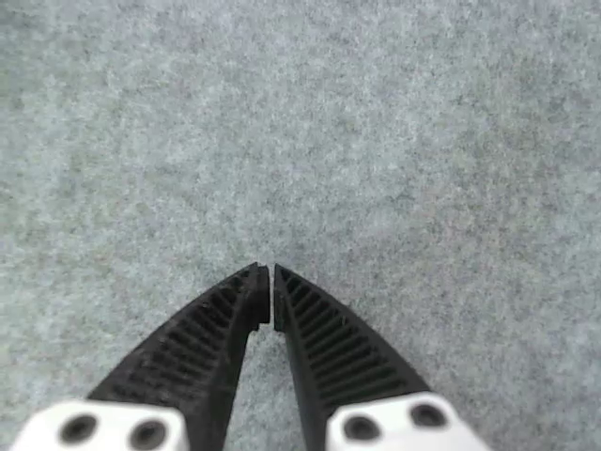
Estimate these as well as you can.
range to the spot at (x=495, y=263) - 0.14 m
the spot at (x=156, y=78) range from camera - 0.14 m
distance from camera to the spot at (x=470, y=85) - 0.14 m
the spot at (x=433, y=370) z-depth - 0.14 m
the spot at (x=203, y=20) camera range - 0.14 m
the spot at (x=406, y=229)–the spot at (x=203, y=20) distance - 0.09 m
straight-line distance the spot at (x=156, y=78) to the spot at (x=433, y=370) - 0.13 m
